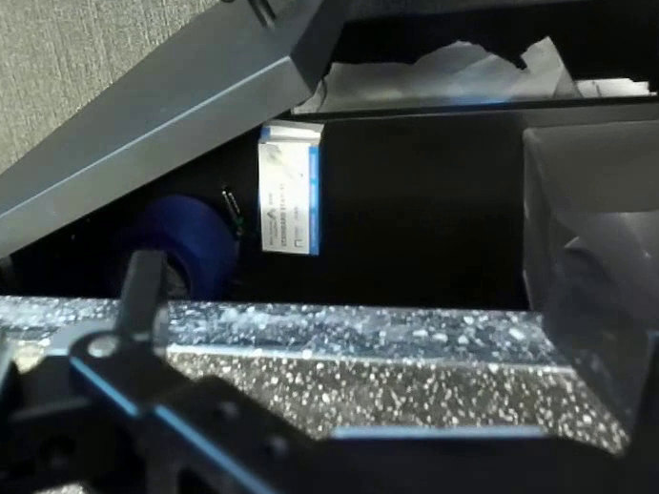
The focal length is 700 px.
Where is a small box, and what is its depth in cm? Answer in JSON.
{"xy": [289, 190], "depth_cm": 64.4}
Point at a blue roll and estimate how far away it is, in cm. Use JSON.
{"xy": [204, 243], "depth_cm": 66.3}
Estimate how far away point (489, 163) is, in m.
0.619
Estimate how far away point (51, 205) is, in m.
0.354
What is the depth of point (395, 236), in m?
0.670
